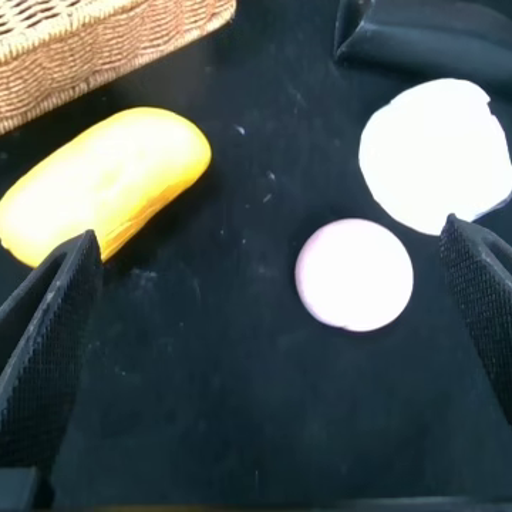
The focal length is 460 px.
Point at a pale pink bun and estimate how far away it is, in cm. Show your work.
Position in the image: (354, 273)
Edges: (295, 275), (413, 275)
Size in pixels = 413 - 295 = 118 px
Physical size ≈ 7.0 cm
Depth = focal length × physical size / size in pixels = 460 × 7.0 / 118 = 27.3 cm
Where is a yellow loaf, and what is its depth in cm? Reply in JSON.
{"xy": [103, 182], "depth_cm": 22.5}
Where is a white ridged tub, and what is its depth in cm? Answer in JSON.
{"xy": [438, 154], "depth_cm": 30.3}
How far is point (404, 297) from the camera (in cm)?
27.0
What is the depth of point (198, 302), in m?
0.27
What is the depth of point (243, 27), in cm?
32.6
